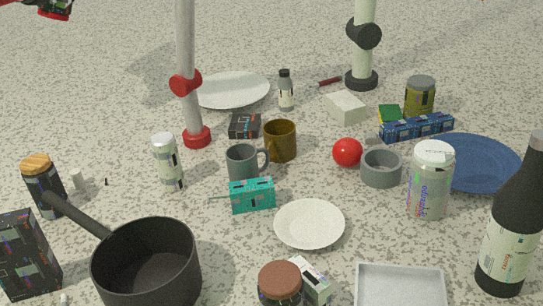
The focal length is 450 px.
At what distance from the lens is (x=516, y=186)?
63.7 centimetres

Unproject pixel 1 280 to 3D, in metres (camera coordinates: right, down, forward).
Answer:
(-0.451, 0.213, 0.785)

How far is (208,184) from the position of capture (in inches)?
41.07

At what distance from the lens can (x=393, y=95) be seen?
4.298ft

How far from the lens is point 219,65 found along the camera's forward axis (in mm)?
1564

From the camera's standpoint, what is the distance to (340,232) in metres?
0.864

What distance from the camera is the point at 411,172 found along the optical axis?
2.828ft

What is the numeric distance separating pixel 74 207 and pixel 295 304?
447 mm

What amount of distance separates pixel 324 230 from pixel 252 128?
0.379 meters

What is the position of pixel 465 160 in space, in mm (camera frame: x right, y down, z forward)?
(451, 18, 1033)

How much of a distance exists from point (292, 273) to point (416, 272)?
0.826 feet

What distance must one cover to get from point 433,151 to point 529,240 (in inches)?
9.16

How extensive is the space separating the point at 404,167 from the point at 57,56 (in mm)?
1362

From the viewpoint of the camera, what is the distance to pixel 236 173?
3.169ft

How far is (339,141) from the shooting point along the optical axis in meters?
1.032

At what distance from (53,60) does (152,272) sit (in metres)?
1.177

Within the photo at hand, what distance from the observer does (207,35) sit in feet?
5.901

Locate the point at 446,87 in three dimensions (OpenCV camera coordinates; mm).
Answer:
(521, -195, 1325)
